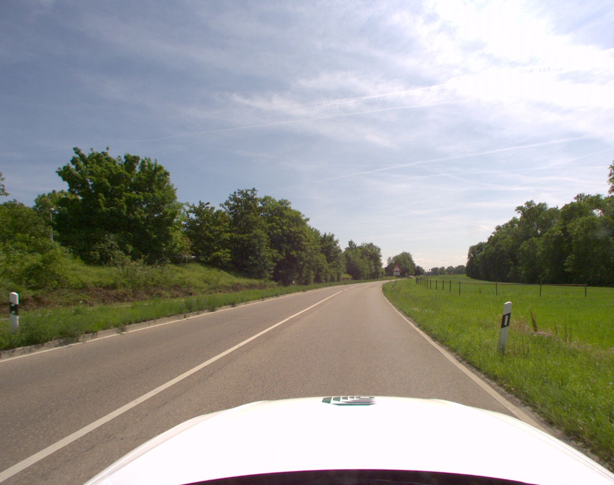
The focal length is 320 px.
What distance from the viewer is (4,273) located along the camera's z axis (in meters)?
15.2

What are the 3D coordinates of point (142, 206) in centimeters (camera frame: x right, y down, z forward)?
(-1306, -275, 2818)

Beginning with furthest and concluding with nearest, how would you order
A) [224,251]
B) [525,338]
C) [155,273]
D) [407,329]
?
1. [224,251]
2. [155,273]
3. [407,329]
4. [525,338]

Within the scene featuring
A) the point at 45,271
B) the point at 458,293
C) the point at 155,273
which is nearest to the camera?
the point at 45,271

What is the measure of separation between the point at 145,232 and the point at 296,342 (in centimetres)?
2336

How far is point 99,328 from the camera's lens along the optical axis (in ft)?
28.6

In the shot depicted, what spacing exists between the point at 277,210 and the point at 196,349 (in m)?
38.5

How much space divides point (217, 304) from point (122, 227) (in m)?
13.7

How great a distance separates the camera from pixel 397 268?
98.3ft

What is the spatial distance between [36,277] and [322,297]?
14.7 meters

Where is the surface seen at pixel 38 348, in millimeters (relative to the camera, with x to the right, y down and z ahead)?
(-5433, 2182, 7110)

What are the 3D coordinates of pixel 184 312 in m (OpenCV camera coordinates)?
(-4.52, 2.65, 12.51)

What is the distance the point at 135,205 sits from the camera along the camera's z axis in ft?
84.2

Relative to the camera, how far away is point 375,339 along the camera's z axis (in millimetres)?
7298

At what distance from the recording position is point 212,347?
691 cm

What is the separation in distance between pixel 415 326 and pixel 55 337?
350 inches

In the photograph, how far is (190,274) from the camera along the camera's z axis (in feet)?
90.6

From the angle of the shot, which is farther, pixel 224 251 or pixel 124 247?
pixel 224 251

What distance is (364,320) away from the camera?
10.6 metres

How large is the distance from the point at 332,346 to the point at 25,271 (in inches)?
546

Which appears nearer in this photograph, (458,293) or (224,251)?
(458,293)

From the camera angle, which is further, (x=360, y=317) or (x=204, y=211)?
(x=204, y=211)

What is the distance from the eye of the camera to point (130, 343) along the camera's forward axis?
7562mm
